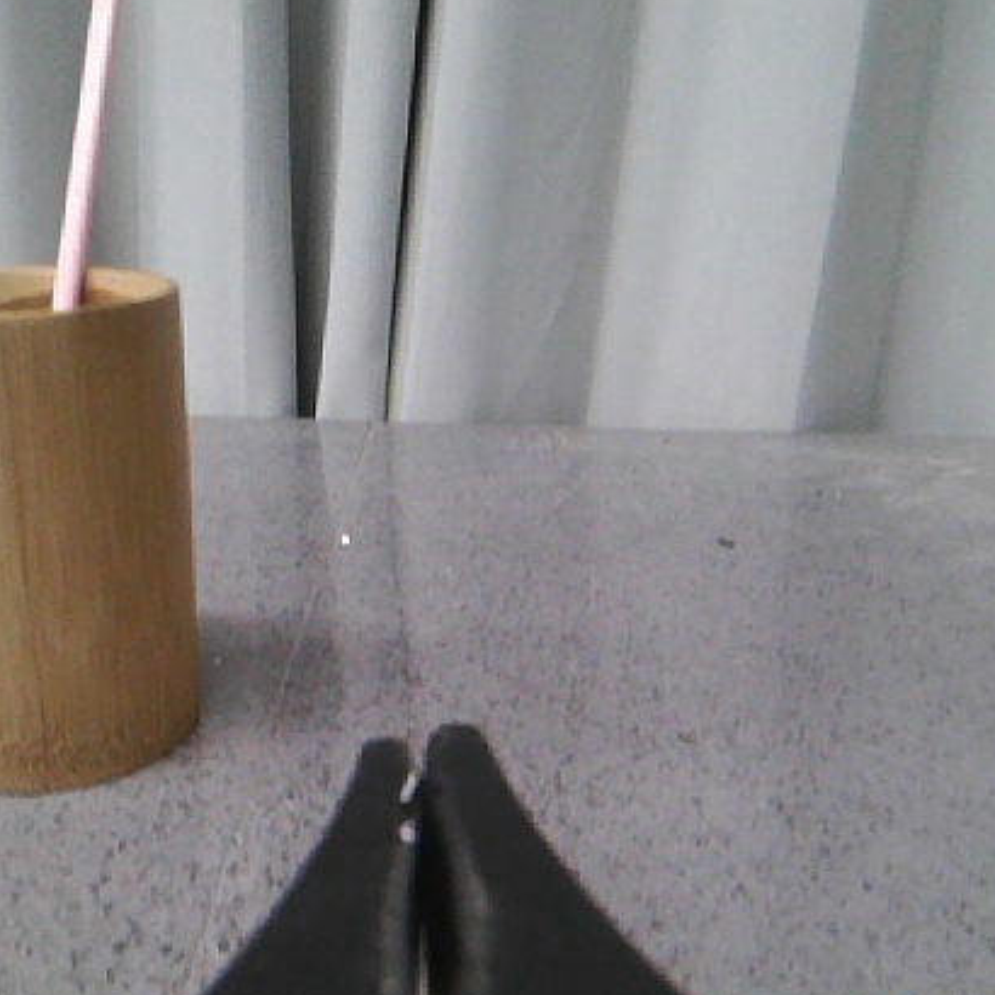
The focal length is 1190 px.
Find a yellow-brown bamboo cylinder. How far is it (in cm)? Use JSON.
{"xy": [25, 421], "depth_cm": 28.1}
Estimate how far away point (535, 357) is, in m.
0.706
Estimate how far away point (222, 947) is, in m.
0.262
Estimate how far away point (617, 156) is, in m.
0.684
